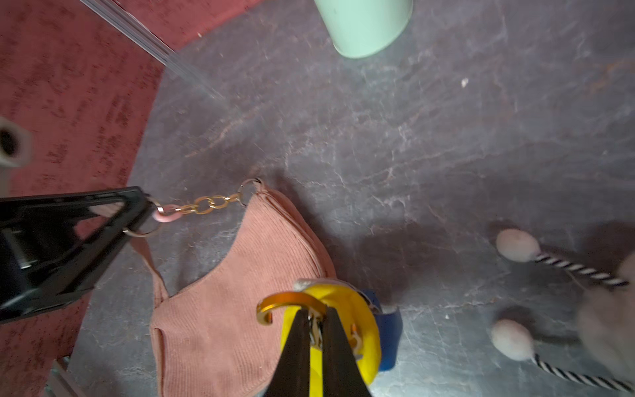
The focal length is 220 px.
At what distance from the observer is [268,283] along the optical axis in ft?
0.78

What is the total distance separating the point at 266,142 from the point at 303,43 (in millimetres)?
159

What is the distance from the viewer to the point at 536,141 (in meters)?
0.18

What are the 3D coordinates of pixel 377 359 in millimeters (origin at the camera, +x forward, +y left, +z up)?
(115, -33, -79)

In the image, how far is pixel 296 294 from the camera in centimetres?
9.1

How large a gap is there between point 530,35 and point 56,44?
2.617 feet

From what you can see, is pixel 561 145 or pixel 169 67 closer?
pixel 561 145

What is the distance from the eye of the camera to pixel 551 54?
190 mm

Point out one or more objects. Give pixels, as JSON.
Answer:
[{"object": "gold chain", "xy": [206, 205]}]

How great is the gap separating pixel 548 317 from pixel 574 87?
16.7cm

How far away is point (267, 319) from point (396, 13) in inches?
11.97

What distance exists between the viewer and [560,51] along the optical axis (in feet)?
0.61

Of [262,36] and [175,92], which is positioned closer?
[262,36]

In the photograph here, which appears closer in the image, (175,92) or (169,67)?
(175,92)

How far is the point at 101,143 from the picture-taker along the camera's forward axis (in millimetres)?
525

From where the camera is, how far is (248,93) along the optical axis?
383 millimetres

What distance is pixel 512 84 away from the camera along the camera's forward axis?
198mm

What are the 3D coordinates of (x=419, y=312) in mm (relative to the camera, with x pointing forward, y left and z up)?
(186, -89, -92)
